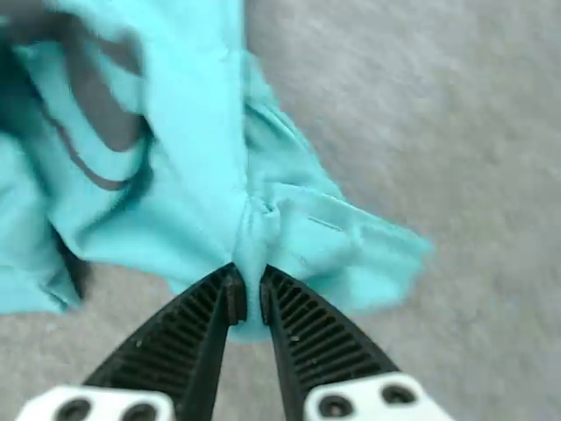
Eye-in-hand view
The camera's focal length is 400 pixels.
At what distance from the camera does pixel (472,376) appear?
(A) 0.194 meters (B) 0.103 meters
A
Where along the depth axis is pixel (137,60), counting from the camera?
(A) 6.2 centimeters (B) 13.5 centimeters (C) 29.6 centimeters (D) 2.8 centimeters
B
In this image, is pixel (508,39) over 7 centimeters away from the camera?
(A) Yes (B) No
A
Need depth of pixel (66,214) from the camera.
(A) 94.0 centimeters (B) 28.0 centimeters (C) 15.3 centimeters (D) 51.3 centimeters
C
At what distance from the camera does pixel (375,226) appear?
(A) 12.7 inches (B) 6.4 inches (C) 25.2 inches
B
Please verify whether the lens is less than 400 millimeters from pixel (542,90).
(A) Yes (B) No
A
